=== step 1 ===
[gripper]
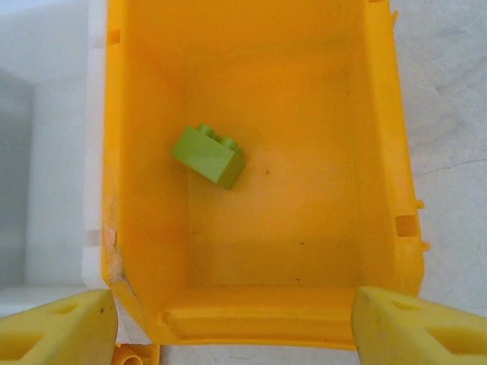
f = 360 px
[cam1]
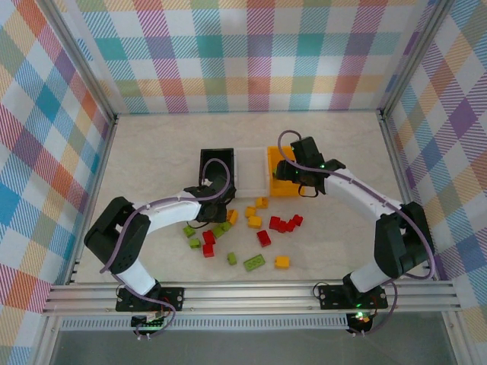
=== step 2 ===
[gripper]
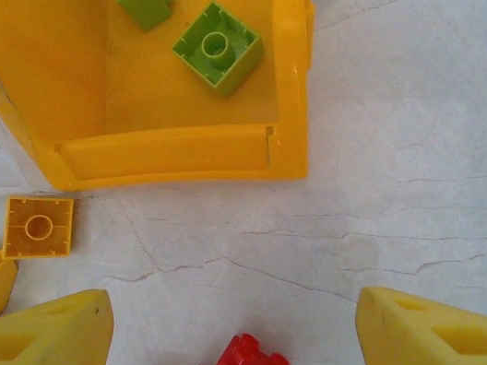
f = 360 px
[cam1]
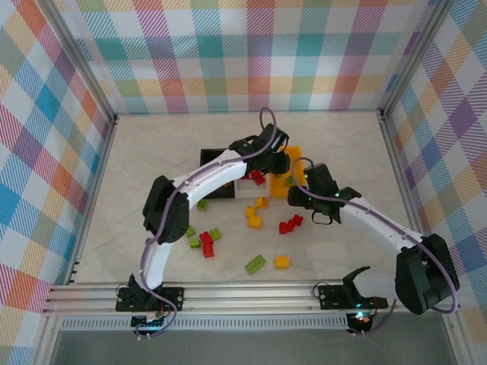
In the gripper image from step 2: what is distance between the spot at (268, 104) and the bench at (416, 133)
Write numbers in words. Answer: seven centimetres
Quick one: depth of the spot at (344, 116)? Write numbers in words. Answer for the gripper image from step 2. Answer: eighteen centimetres
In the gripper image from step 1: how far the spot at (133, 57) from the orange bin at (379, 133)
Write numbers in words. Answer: eleven centimetres
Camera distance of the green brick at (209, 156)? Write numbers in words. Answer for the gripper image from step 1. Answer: nineteen centimetres
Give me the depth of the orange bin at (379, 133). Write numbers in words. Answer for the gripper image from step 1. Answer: thirteen centimetres
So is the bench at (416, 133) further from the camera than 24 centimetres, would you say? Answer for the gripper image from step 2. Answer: no
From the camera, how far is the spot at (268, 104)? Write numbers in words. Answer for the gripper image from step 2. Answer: eighteen centimetres
